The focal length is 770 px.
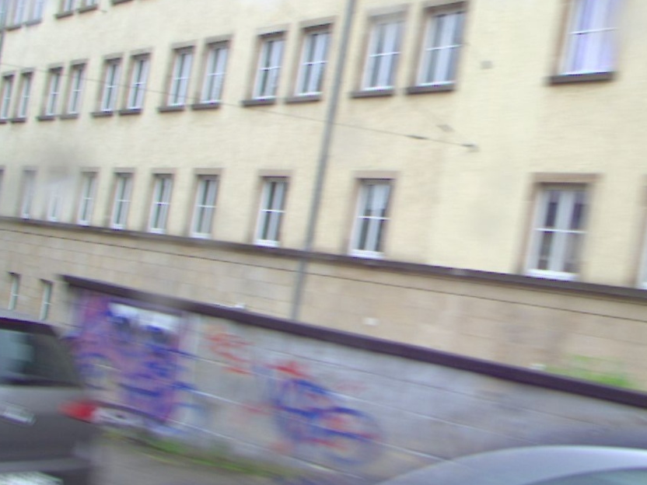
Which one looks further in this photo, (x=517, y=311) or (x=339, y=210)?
(x=339, y=210)

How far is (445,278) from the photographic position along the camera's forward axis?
16.0m

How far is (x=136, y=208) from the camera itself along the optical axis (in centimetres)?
2575

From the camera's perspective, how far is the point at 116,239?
2617cm

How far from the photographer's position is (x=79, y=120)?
97.1 feet

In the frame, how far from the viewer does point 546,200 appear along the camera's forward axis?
15.0 metres

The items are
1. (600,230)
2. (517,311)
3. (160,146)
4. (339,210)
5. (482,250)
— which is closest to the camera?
(600,230)

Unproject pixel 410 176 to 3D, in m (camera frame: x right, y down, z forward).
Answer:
(1.98, -1.40, 17.44)

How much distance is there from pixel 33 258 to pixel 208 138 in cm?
1072

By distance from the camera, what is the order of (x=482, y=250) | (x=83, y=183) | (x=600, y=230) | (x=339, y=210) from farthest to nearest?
(x=83, y=183), (x=339, y=210), (x=482, y=250), (x=600, y=230)

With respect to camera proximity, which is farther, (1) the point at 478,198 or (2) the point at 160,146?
(2) the point at 160,146

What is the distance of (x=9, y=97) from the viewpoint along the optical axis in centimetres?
3536

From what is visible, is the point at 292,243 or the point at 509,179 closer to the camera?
the point at 509,179

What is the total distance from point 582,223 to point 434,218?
3573mm

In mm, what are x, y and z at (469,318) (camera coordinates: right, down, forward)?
(2994, 1477, 15461)

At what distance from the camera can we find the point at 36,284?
29.9 meters

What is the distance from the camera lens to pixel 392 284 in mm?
17159

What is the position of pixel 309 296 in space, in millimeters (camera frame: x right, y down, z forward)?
(-309, 1292, 19098)

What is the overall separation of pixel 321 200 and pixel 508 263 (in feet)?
19.3

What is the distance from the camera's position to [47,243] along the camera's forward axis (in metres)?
29.7

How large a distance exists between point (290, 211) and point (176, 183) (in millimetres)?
5458

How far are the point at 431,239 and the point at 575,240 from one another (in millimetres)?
3485

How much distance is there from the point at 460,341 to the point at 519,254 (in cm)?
211
